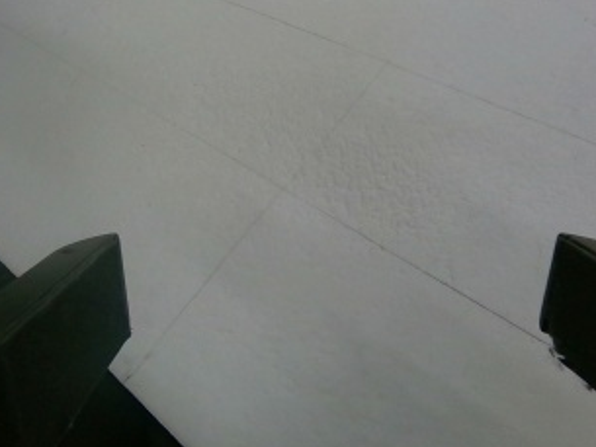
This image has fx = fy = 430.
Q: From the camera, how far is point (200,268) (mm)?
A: 193
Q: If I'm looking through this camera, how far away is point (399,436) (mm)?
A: 152
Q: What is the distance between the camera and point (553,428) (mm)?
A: 145
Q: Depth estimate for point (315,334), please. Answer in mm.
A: 172
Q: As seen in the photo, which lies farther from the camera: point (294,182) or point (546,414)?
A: point (294,182)
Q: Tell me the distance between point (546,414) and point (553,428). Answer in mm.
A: 5
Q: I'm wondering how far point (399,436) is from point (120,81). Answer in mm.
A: 240
